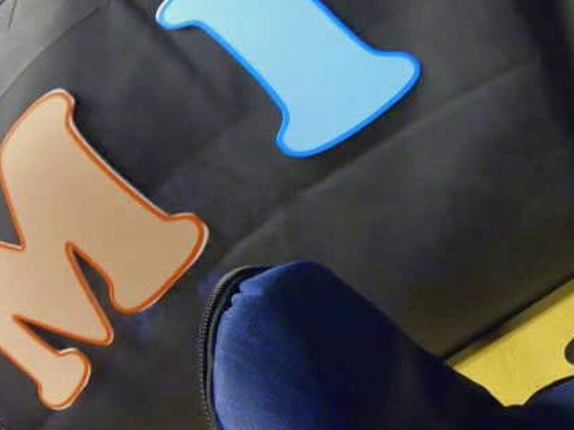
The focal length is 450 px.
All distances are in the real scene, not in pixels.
The segment joining the point at column 106, row 345 and the point at column 244, row 14 has a length of 446 mm.
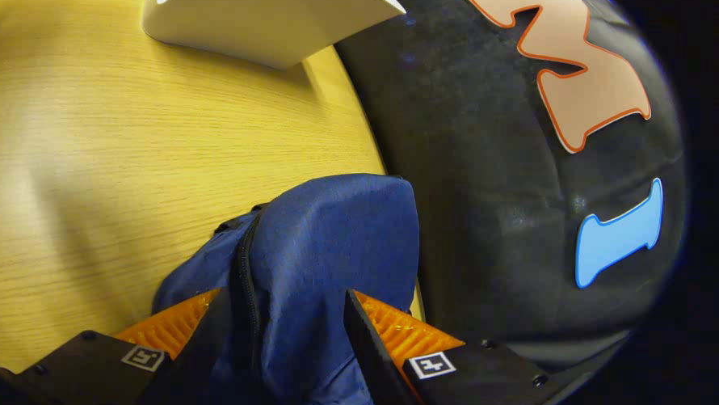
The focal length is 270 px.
The segment joining the point at column 220, row 152 and the point at column 397, row 120 has a length of 378 mm.
